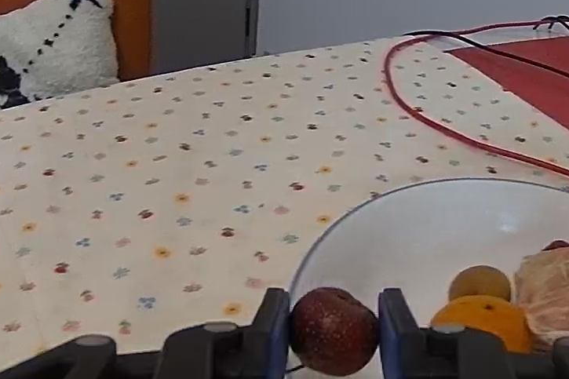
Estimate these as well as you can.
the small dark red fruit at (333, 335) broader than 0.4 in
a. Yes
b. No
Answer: a
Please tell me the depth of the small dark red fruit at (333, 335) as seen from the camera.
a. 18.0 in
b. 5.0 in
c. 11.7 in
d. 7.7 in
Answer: b
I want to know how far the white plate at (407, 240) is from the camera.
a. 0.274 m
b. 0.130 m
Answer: a
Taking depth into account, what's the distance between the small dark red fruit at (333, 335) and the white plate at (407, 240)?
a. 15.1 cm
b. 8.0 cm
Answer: a
